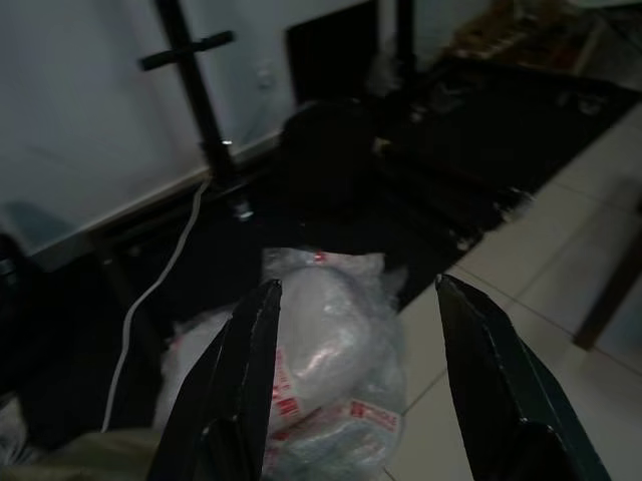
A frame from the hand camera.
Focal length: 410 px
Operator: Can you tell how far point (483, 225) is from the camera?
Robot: Looks like 41.7 in.
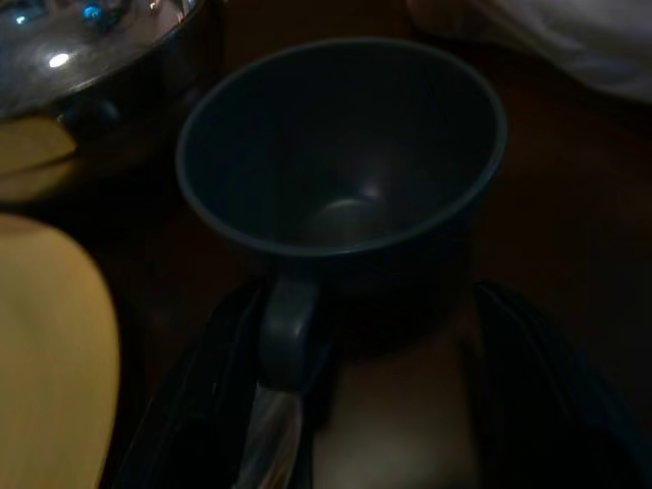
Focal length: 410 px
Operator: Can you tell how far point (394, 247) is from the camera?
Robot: Looks like 3.7 in.
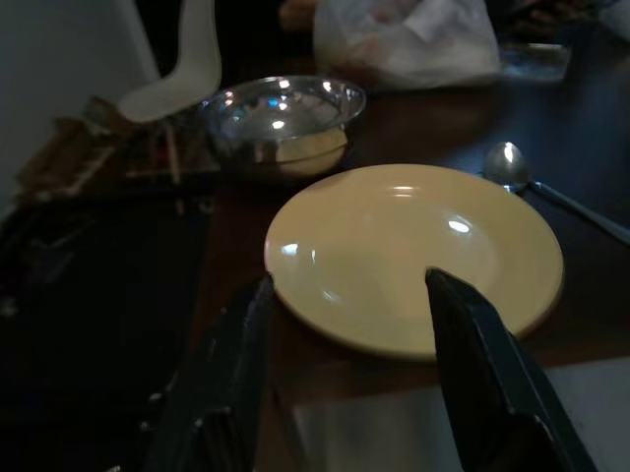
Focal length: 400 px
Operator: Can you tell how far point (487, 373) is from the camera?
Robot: Looks like 2.7 in.
